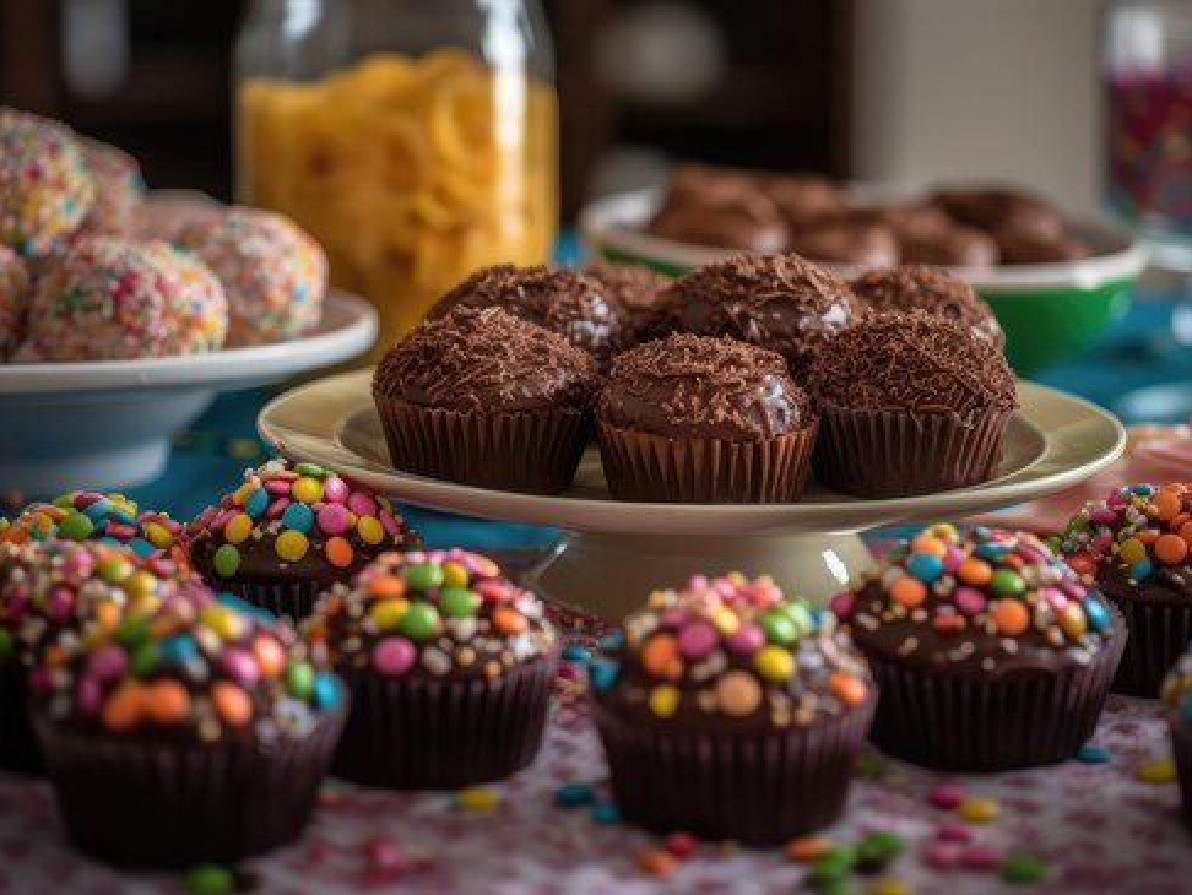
Query: As seen in the photo, which lies farther from the camera: the chocolate cupcake wrapper at x=185, y=793 or the glass jar at x=401, y=87?
[A] the chocolate cupcake wrapper
[B] the glass jar
Result: [B]
Query: wondering how long the white cake stand at x=692, y=533 is
[A] 23 centimetres
[B] 47 centimetres
Result: [A]
Query: What's the distance from my viewpoint to the white cake stand at x=692, y=533?
[A] 160 centimetres
[B] 80 centimetres
Result: [B]
Query: What distance separates the green bowl at x=1014, y=295 from the chocolate cupcake at x=185, y=734?
[A] 46 centimetres
[B] 91 centimetres
[C] 23 centimetres
Result: [A]
Query: Is the width of the chocolate cupcake at x=185, y=734 above 10 centimetres?
[A] Yes
[B] No
Result: [B]
Query: How far from the camera would you say the green bowl is?
[A] 108 centimetres
[B] 190 centimetres
[C] 61 centimetres
Result: [A]
Query: How long is the chocolate cupcake wrapper at x=185, y=793, as best you can tell?
[A] 61 centimetres
[B] 28 centimetres
[C] 6 centimetres
[D] 13 centimetres
Result: [C]
